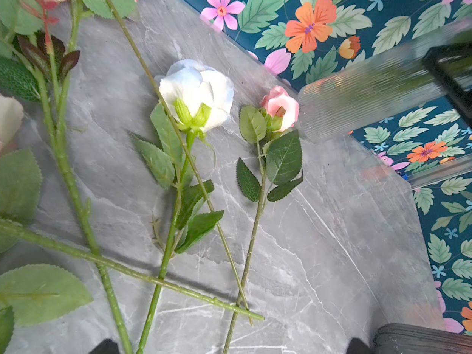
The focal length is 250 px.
If you subtract the horizontal image position of the small pink rose located at (277, 99) from that of the white rose located at (192, 82), measured from the left edge, is the result positive?
Answer:
No.
Seen from the wrist camera, should the robot steer its gripper right or left to approach the small pink rose located at (277, 99)?
Answer:
Right.
